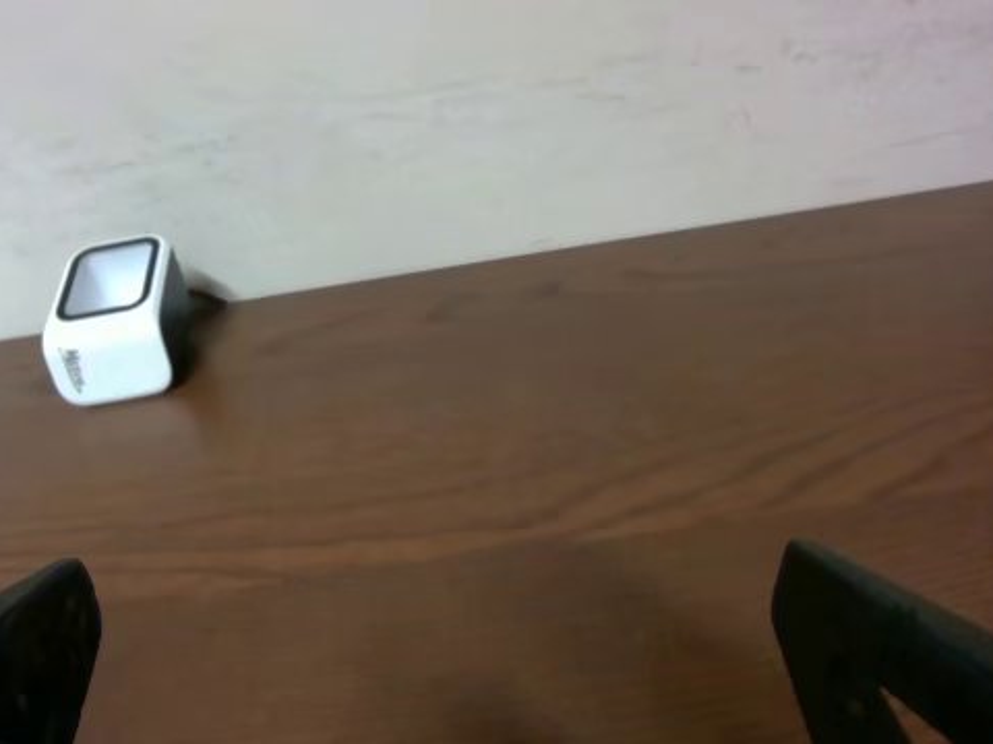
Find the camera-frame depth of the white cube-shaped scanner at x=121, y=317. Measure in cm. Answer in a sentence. The distance from the camera to the white cube-shaped scanner at x=121, y=317 is 47 cm.
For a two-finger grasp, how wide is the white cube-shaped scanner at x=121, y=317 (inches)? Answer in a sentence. The width across the white cube-shaped scanner at x=121, y=317 works out to 4 in.
